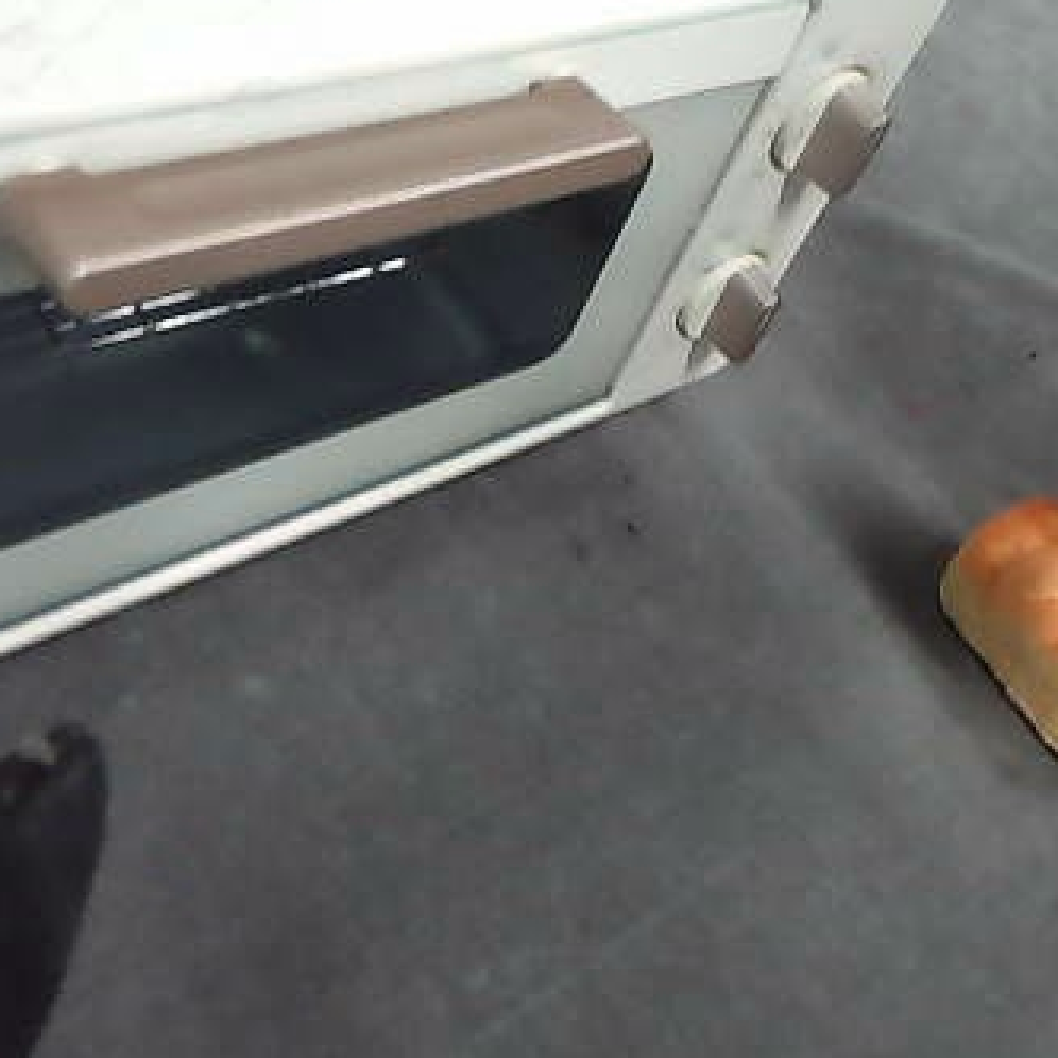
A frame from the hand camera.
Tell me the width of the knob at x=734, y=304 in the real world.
1.0 in.
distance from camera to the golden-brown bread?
19.7 in.
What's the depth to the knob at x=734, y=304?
18.4 in.
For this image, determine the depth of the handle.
9.6 in.
